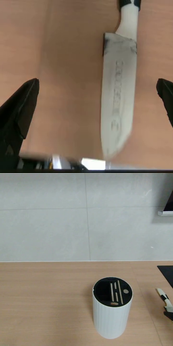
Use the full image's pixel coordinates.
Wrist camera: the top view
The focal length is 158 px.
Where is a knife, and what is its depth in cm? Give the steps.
Position in the image: (119, 96)
Edge pixels: (102, 79), (135, 80)
Size in pixels = sqrt((135 - 102)^2 + (80 - 79)^2) = 33 px
Physical size: about 4.7 cm
Depth = focal length * physical size / size in pixels = 158 * 4.7 / 33 = 22.5 cm
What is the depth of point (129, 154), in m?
0.229
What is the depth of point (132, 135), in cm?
23.0
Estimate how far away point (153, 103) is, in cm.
23.5
